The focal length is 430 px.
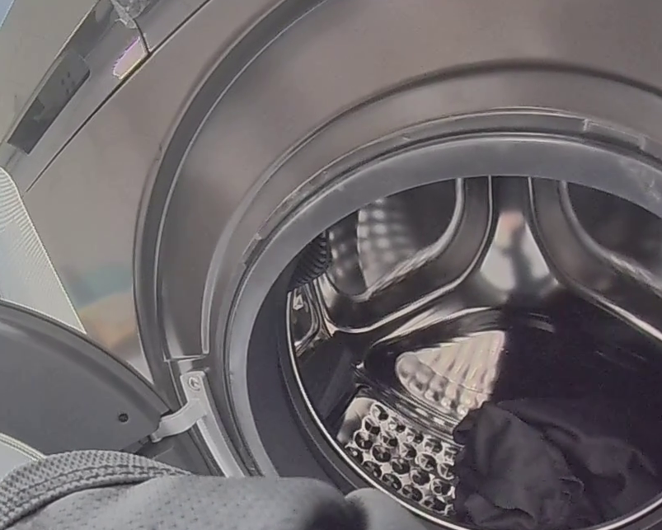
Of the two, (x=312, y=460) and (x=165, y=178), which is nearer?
(x=165, y=178)

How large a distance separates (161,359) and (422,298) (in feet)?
1.035

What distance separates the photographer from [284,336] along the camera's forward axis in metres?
0.310

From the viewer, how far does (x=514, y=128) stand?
0.152 m

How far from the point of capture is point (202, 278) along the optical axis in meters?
0.244

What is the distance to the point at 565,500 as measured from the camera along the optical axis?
0.300 metres

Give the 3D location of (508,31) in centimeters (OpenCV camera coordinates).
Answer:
(6.4, -7.8, 14.1)

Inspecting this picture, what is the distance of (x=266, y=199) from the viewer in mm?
207

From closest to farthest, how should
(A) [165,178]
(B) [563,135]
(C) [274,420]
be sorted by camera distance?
(B) [563,135] → (A) [165,178] → (C) [274,420]

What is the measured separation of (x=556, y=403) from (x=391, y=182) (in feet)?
0.980

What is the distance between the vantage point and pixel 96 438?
0.235m

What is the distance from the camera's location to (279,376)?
30.6 centimetres

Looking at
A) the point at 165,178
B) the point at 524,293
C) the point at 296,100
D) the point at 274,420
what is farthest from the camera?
the point at 524,293

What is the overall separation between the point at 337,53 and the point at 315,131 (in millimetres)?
34

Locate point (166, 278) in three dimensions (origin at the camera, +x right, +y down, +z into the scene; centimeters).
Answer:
(-10.2, 0.7, 25.5)

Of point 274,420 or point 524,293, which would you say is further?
point 524,293

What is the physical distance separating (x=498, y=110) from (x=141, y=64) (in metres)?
0.164

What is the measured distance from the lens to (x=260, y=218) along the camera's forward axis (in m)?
0.213

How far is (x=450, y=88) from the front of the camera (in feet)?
0.517

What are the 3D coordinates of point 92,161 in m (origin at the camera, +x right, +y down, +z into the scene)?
(-0.144, -0.069, 0.238)

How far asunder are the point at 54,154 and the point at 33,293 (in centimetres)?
182.2

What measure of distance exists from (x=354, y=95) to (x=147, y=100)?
0.355 ft

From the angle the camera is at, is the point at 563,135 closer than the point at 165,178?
Yes
